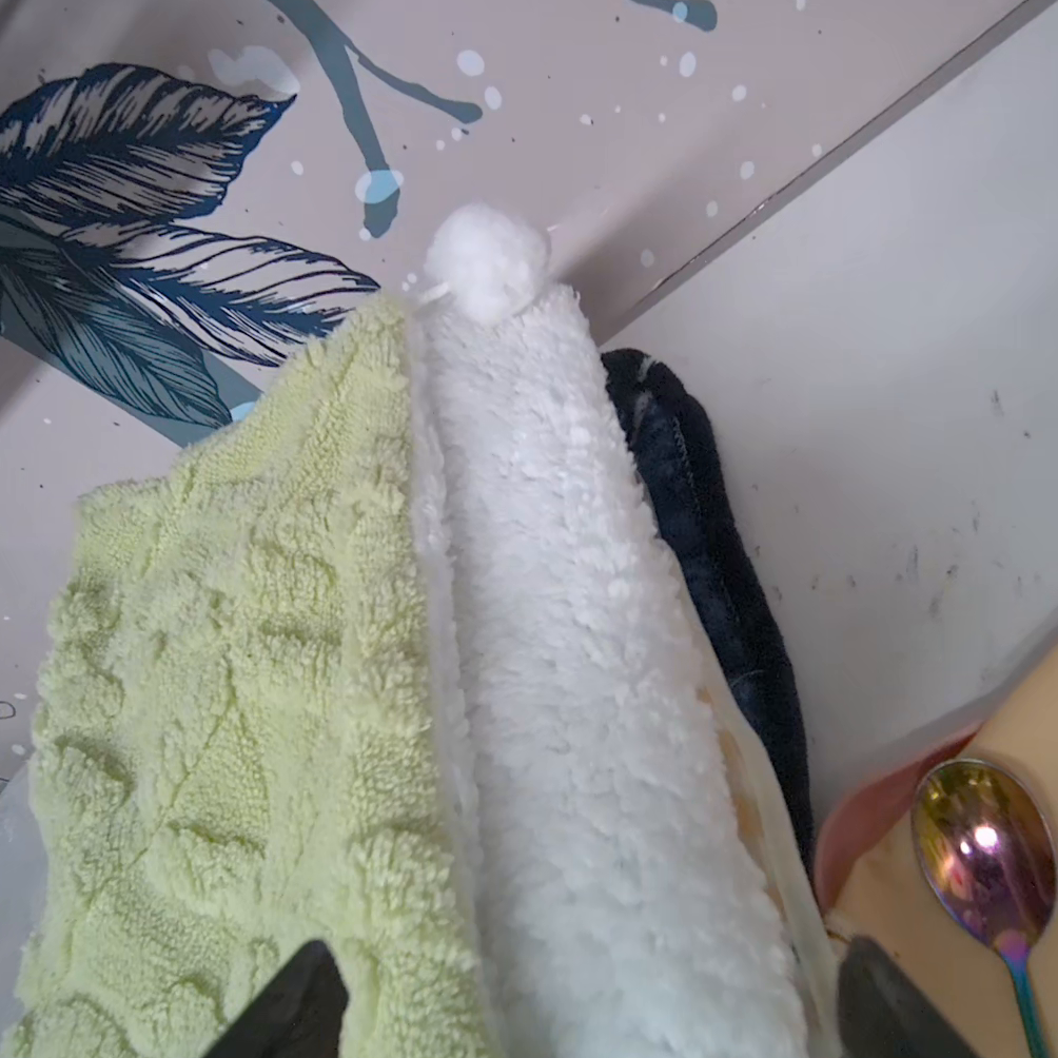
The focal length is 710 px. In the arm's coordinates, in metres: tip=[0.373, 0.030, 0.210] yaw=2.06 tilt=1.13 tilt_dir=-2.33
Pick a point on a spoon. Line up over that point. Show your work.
Spoon: pixel (982, 854)
Spot straight below the gripper: (784, 1003)
Error right in the picture ≈ 0.035 m
Error up in the picture ≈ 0.042 m
Picture right, in the arm's axes = (cos(yaw), sin(yaw)) = (cos(2.06), sin(2.06)) = (-0.470, 0.883)
Picture up, in the arm's axes = (-sin(yaw), cos(yaw)) = (-0.883, -0.470)
Move = error right × picture right + error up × picture up = 0.035 × (-0.470, 0.883) + 0.042 × (-0.883, -0.470) = (-0.054, 0.011) m
Goal = tip + move = (0.373, 0.030) + (-0.054, 0.011) = (0.319, 0.041) m
Distance to move = √((-0.054)² + 0.011²) = 0.055 m
Lined up before the move (within 0.02 m)? 0.055 ≥ 0.02, so no
